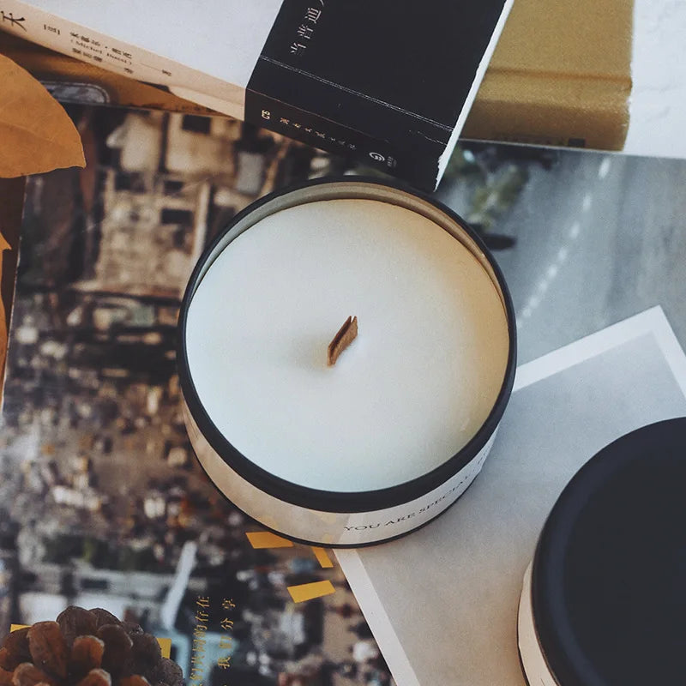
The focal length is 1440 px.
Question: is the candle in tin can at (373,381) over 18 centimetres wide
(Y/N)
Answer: N.

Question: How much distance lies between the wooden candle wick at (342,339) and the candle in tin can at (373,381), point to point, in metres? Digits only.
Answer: 0.014

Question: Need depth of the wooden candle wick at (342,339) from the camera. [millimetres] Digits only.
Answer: 321

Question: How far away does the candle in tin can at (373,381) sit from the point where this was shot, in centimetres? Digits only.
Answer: 32.9

